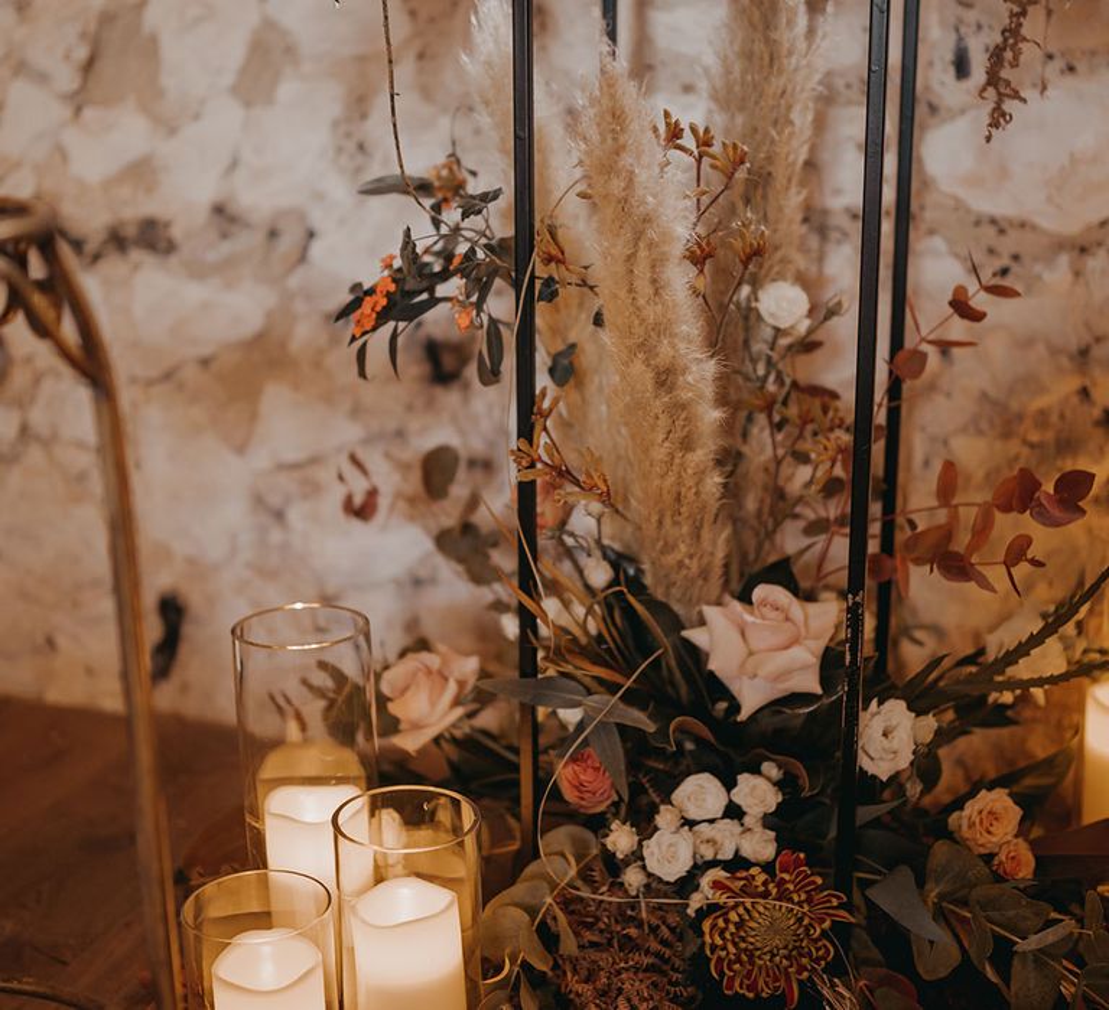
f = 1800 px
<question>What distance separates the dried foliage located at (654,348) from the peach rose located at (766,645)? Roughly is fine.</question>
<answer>0.2 meters</answer>
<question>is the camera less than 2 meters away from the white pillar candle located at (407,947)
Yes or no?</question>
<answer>yes</answer>
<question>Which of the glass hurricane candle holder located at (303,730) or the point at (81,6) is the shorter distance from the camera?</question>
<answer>the glass hurricane candle holder located at (303,730)</answer>
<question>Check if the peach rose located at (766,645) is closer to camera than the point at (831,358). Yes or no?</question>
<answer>yes</answer>
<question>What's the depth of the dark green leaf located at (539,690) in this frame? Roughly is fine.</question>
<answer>1.3 meters</answer>
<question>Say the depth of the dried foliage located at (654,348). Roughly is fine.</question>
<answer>1.2 meters</answer>
